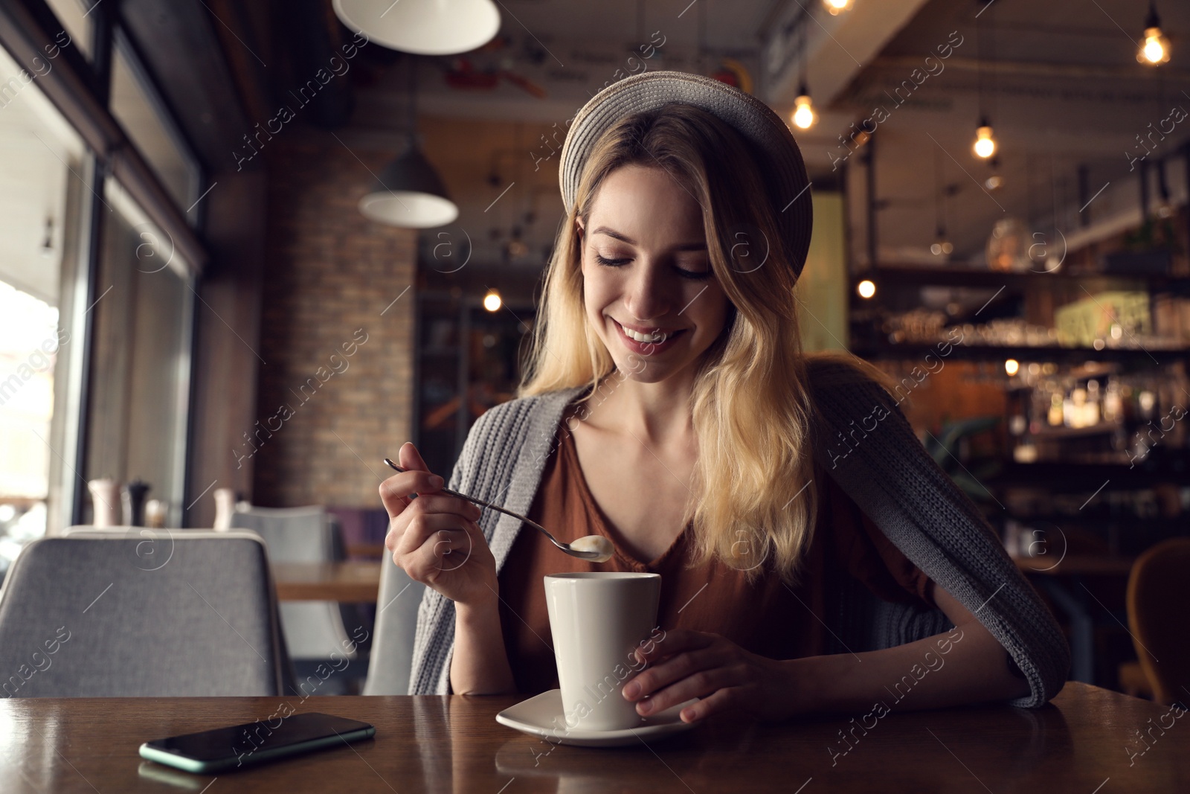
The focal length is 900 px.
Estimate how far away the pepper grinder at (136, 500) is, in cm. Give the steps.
Edge pixels: (138, 479), (129, 525)
Physical size across the view: about 13.6 cm
Size in the image = sqrt((138 - 129)^2 + (525 - 479)^2) = 47 px
Distance = focal length * physical size / size in the image = 900 * 13.6 / 47 = 260.4 cm
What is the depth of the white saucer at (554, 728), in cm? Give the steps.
Edge pixels: (498, 713), (692, 727)
Physical size across the view: about 14.8 cm
Size in the image = sqrt((692 - 498)^2 + (727 - 713)^2) = 195 px
Distance = focal length * physical size / size in the image = 900 * 14.8 / 195 = 68.3 cm
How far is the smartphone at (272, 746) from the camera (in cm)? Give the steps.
Edge pixels: (154, 761), (368, 724)
Physical size across the view: about 15.3 cm
Size in the image = sqrt((368 - 154)^2 + (761 - 724)^2) = 217 px
Distance = focal length * physical size / size in the image = 900 * 15.3 / 217 = 63.5 cm
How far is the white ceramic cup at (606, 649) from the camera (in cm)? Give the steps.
Edge pixels: (602, 572), (602, 731)
Physical size across the view: about 12.1 cm
Size in the image = 731 - 572 = 159 px
Distance = focal length * physical size / size in the image = 900 * 12.1 / 159 = 68.5 cm
